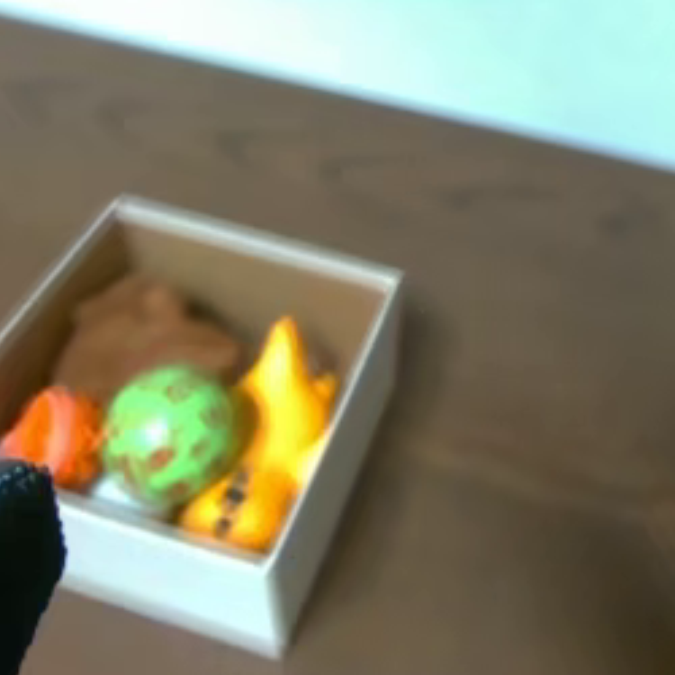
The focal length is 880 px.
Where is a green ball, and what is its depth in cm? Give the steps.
Position in the image: (174, 411)
Edge pixels: (125, 387), (215, 477)
Apparent span = √((215 − 125)² + (477 − 387)²) = 127 px
Physical span ≈ 6.1 cm
Distance = focal length × physical span ÷ apparent span = 880 × 6.1 ÷ 127 = 42.3 cm
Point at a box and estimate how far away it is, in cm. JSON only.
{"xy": [190, 584], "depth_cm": 40.8}
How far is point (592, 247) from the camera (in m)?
0.684
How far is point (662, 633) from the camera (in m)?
0.473
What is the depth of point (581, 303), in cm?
64.1
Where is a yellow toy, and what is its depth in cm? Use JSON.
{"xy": [238, 511], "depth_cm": 42.7}
